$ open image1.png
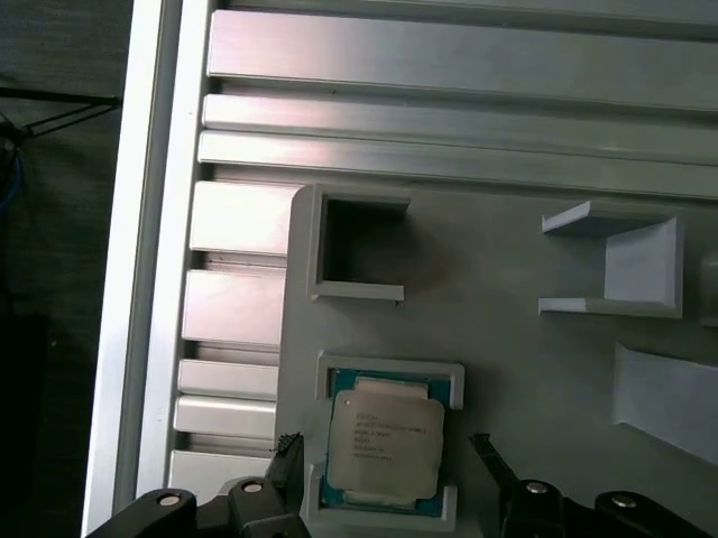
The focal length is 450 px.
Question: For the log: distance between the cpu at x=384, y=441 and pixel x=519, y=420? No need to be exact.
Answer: Roughly 2in.

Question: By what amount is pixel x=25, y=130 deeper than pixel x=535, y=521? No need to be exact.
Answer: Roughly 34in farther from the camera.

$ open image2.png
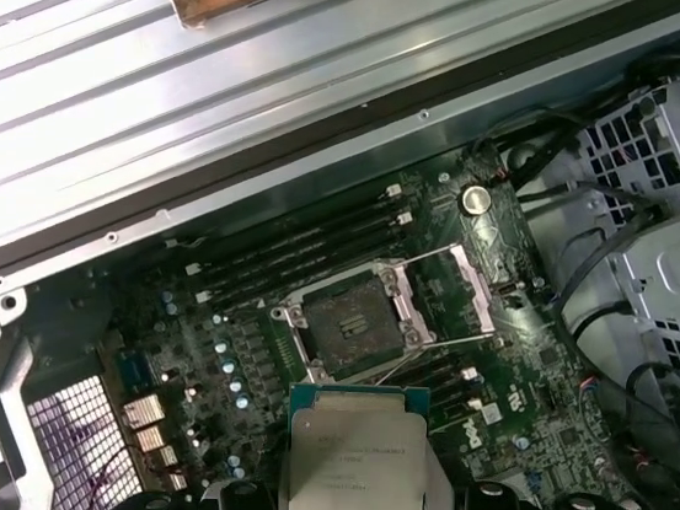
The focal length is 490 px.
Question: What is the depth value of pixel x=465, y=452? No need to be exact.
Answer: The depth is 14in.

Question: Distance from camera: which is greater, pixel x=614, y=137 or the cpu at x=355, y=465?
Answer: Pixel x=614, y=137 is more distant.

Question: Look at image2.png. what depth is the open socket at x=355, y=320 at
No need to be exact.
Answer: Maybe 14in.

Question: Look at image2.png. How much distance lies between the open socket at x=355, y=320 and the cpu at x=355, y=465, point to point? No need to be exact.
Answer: Approximately 8in.

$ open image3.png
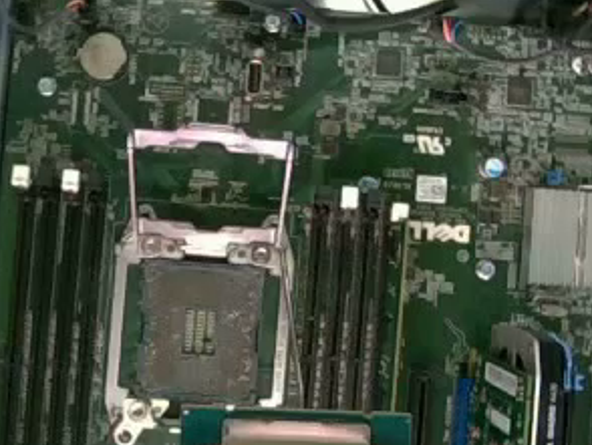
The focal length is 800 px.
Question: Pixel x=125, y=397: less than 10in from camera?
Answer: no

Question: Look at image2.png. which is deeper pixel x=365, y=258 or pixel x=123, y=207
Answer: Pixel x=365, y=258, it's more distant.

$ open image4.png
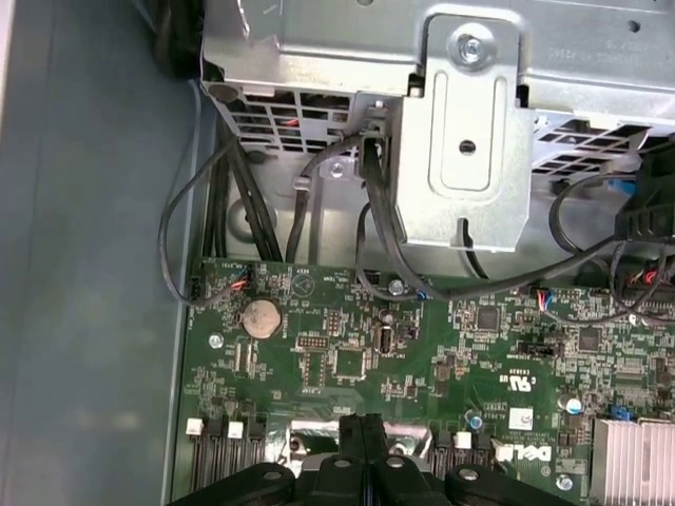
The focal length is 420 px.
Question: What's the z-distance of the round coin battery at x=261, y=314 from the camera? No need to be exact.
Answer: It's roughly 9in from the lens.

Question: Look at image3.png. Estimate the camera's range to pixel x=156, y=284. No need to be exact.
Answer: About 13in.

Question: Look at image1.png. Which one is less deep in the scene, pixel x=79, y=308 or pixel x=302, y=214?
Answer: Pixel x=302, y=214 is closer to the camera.

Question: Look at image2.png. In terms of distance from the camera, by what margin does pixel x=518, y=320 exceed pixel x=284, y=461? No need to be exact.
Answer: About 8in further away.

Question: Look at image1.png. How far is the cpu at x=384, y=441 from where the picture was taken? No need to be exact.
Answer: Roughly 7in from the viewpoint.

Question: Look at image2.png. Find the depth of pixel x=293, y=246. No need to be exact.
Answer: Close to 14in.

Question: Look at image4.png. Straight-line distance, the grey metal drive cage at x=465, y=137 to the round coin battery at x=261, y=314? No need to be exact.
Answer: 5in

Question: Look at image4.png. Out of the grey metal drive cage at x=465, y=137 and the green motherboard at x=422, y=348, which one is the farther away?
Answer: The green motherboard lies farther out.

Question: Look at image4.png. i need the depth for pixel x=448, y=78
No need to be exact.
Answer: That's 6in.

